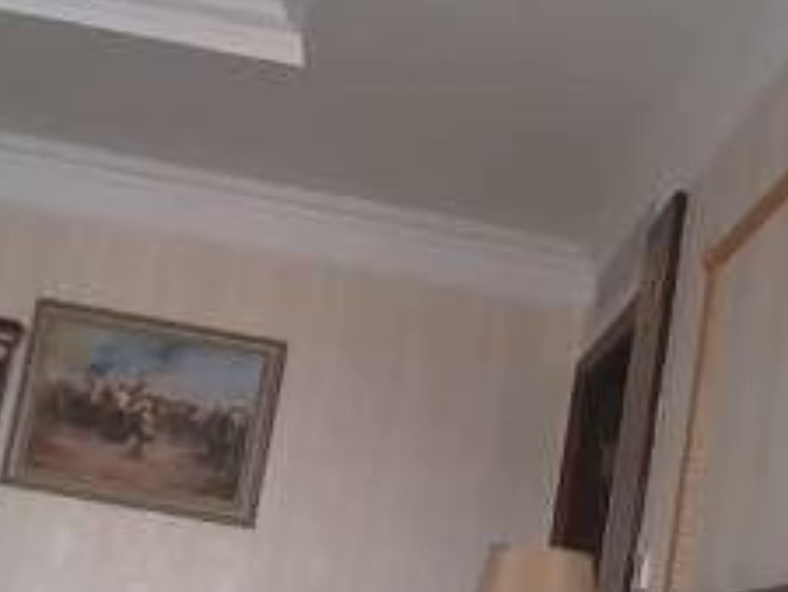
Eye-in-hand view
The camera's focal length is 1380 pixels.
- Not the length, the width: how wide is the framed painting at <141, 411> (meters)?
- I'd put it at 0.75m.
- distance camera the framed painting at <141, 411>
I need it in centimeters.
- 418cm.
